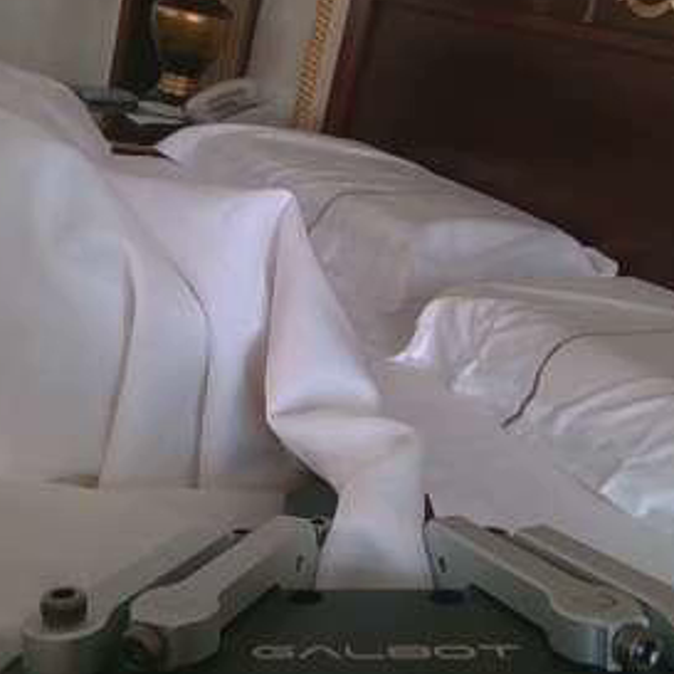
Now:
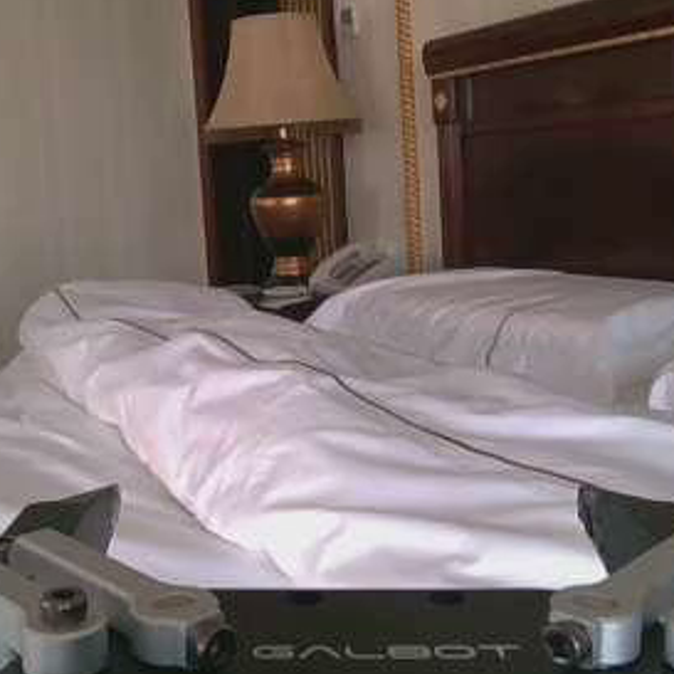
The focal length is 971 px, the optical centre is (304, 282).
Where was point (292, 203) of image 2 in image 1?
[195, 20]
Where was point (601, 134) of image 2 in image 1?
[500, 39]
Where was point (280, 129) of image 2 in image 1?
out of view
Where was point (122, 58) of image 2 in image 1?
out of view
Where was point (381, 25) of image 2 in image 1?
out of view
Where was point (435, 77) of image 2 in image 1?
out of view
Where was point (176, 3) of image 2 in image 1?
out of view
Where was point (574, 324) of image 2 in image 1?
[394, 223]
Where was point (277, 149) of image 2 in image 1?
out of view
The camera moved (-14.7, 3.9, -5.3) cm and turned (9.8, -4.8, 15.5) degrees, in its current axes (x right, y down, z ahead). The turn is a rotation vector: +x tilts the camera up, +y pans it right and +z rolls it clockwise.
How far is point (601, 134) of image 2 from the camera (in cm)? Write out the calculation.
In image 1: (500, 39)
Lens distortion: small
Corrected for the turn = (500, 39) rotated by (-9.8, 4.8, -15.5) degrees = (528, 152)
Shift in x = 528 - 601 = -73 px
Pixels from centre = 528 - 304 = 224 px
Depth = (focal length * move right - pixels from centre * move ahead) / shift = (971 * (-14.7) - 224 * (-5.3)) / (-73) = (-14273.7 - (-1187.2)) / (-73) = -13086.5 / (-73) = 179.3 cm
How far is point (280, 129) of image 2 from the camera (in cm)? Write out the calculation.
In image 1: out of view, so can't triangulate
Estimated depth ≈ 254.6 cm
